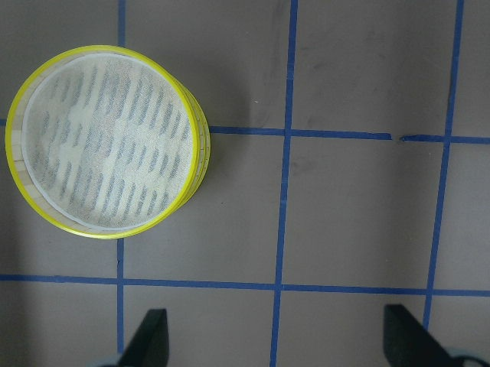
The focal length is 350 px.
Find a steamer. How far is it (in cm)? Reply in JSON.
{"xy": [107, 232], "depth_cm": 42.5}
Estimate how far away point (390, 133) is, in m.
0.521
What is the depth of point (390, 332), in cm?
13.8
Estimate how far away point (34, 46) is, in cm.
50.2
